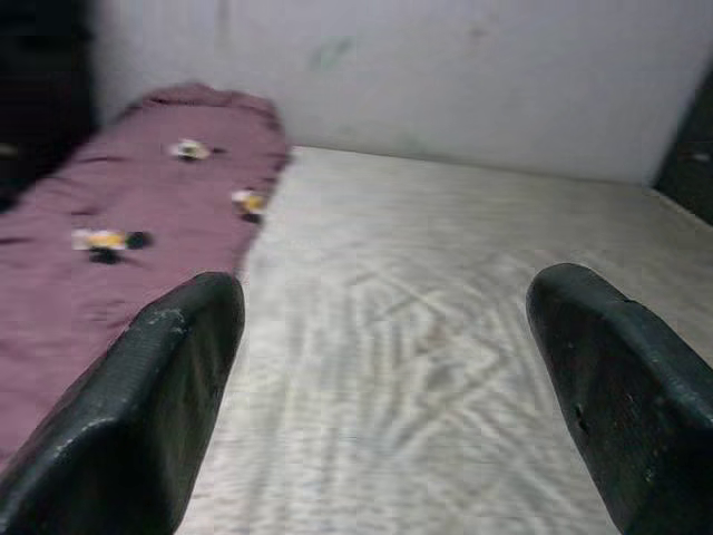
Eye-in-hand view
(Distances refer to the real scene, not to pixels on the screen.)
- dist the spot at (100, 211) to the spot at (586, 373): 101 cm
- the spot at (349, 299) distance to camera: 79 cm
- the spot at (692, 377)–the spot at (481, 344) distance: 70 cm
- lens-to-spot at (481, 344) distance: 73 cm
